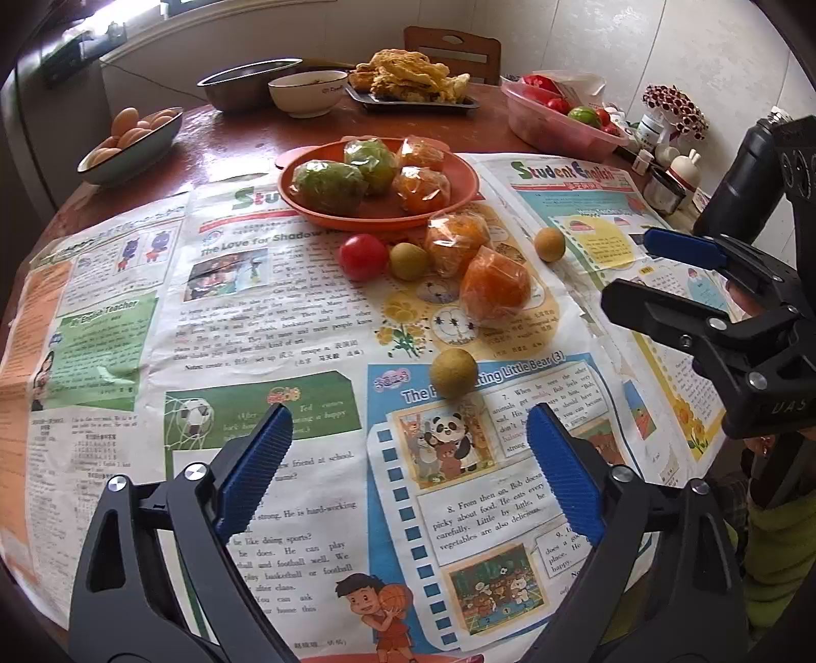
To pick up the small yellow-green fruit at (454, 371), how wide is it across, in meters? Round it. Best guess: 0.02 meters.
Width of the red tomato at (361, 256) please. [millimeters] Close to 28 millimeters.
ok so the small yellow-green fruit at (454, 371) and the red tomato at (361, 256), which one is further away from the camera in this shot That would be the red tomato.
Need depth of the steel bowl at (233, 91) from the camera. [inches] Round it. About 13 inches from the camera.
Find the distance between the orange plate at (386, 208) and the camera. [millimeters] Close to 225 millimeters.
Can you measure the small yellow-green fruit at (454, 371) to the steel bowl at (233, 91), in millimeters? The distance is about 503 millimeters.
